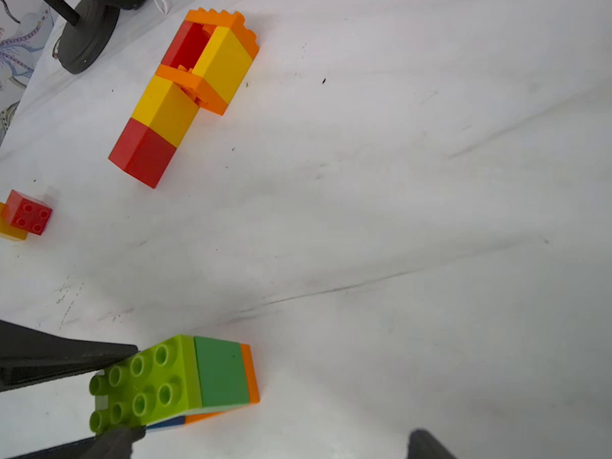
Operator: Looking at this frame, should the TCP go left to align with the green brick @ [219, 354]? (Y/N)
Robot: Y
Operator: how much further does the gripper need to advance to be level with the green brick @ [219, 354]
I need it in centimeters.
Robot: 6.8 cm
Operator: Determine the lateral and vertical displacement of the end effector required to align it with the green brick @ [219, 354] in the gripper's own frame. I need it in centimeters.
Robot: 2.5 cm to the left / 2.4 cm down
